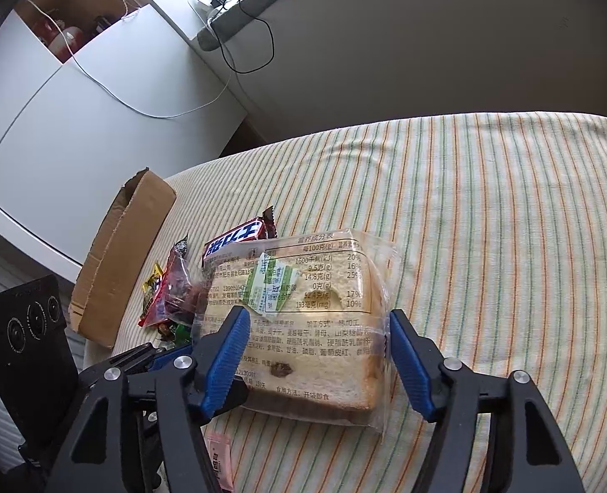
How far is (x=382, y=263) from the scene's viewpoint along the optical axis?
0.131 metres

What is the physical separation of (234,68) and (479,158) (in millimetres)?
666

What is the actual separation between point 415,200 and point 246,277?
11.1 cm

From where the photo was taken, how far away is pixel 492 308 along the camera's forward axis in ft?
0.317

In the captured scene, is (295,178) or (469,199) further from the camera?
(295,178)

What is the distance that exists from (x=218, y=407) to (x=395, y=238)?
0.410ft

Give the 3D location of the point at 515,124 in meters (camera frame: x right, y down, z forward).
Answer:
(0.156, -0.092, 0.124)

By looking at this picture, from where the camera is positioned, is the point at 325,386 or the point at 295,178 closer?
the point at 325,386

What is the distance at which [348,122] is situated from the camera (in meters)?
0.620

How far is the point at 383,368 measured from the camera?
0.099m

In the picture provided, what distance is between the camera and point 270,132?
75.6 centimetres

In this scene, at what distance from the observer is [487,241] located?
0.112m

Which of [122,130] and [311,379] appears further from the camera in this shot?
[122,130]

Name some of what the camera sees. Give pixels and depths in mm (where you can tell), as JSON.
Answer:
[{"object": "cardboard box", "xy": [122, 258], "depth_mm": 276}, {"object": "white cabinet", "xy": [85, 121]}, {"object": "striped cloth", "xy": [501, 233], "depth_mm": 109}, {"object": "bread", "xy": [313, 338], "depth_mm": 106}]

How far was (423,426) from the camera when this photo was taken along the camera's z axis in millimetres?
87

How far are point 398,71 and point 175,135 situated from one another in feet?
1.791

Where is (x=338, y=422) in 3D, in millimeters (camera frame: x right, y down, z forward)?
(15, 80, 95)

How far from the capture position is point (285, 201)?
0.209 m
